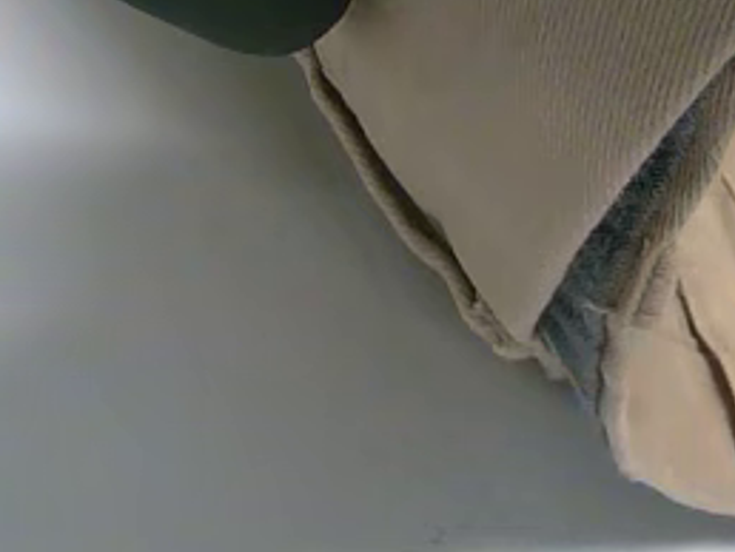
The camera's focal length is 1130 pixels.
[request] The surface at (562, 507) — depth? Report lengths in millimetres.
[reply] It's 210 millimeters away.
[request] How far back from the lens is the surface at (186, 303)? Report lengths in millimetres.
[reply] That's 193 millimeters.
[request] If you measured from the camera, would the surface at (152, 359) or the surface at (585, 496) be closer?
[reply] The surface at (152, 359) is closer.
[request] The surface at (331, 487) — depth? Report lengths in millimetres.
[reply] It's 187 millimeters away.
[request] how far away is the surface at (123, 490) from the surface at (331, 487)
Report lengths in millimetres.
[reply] About 33 millimeters.
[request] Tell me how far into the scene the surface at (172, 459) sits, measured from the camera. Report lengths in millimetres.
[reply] The depth is 176 millimeters.
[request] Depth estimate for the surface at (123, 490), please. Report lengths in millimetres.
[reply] It's roughly 170 millimeters from the lens.
